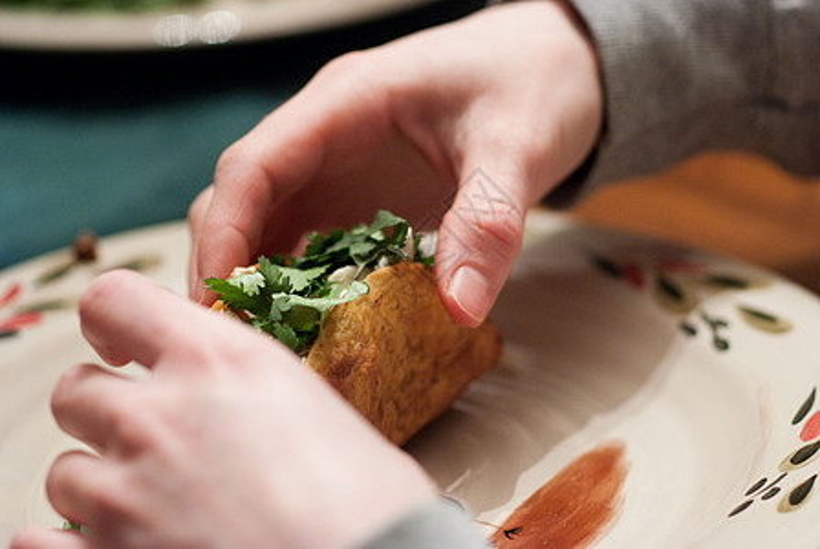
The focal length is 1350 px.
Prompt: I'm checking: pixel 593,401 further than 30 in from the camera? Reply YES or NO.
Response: NO

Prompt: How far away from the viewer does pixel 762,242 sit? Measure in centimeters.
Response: 65.5 cm

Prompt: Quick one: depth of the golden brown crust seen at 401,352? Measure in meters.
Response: 0.483 m

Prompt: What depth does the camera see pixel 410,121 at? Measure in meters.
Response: 0.532 m

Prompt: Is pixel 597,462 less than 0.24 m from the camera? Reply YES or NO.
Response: NO

